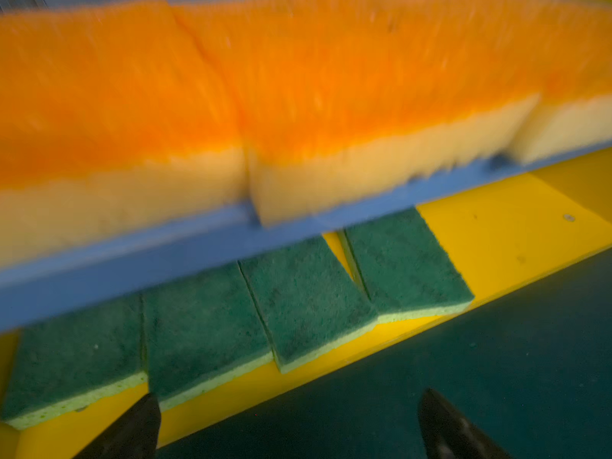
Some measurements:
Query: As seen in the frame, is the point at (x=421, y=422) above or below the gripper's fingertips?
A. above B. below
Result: B
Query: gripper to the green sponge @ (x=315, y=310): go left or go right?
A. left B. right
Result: B
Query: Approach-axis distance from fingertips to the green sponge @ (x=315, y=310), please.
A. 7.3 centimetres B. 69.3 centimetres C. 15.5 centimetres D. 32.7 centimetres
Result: A
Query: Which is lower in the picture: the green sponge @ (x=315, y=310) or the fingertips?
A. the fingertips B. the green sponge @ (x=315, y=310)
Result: A
